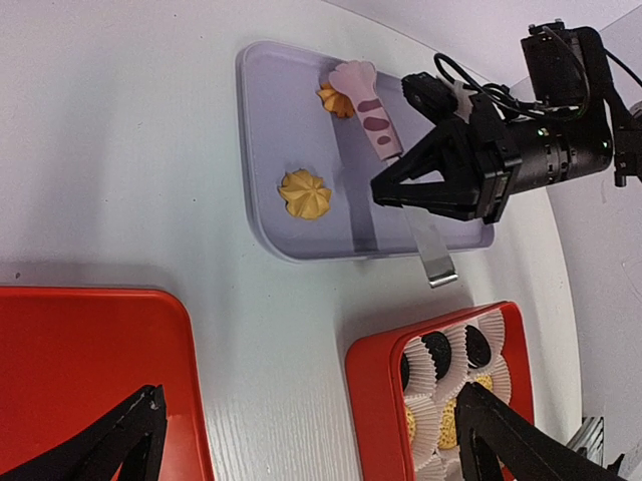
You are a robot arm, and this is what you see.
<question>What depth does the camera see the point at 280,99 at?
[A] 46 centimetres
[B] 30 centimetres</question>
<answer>[B] 30 centimetres</answer>
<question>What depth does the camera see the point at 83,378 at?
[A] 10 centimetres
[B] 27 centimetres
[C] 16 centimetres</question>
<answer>[C] 16 centimetres</answer>
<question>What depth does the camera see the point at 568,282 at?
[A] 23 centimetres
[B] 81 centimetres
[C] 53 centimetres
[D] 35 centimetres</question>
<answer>[C] 53 centimetres</answer>
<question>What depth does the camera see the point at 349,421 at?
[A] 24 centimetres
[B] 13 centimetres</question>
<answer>[A] 24 centimetres</answer>
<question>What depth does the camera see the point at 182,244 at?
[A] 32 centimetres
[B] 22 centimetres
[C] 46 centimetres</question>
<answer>[B] 22 centimetres</answer>
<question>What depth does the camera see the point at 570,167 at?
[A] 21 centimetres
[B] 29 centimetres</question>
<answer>[A] 21 centimetres</answer>
